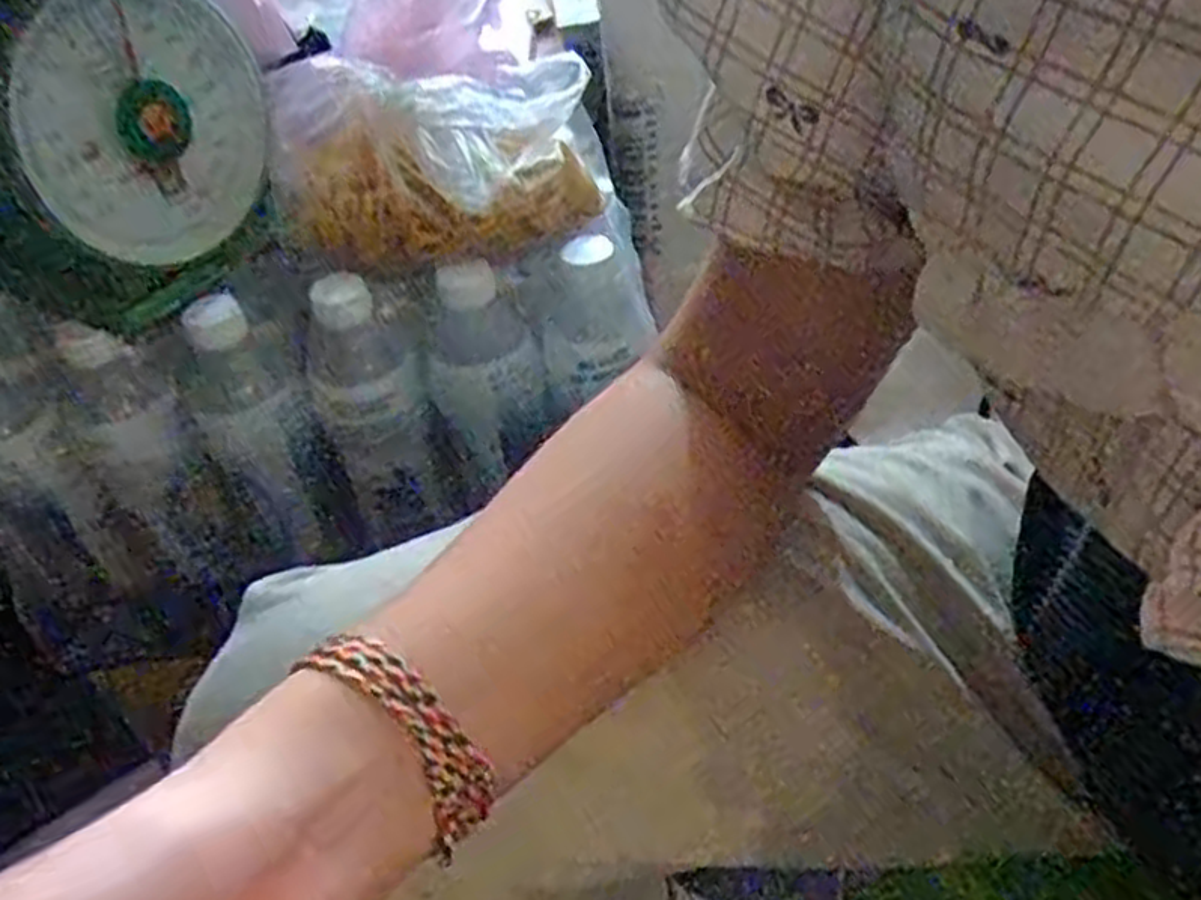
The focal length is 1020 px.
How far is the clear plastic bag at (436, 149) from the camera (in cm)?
52.5
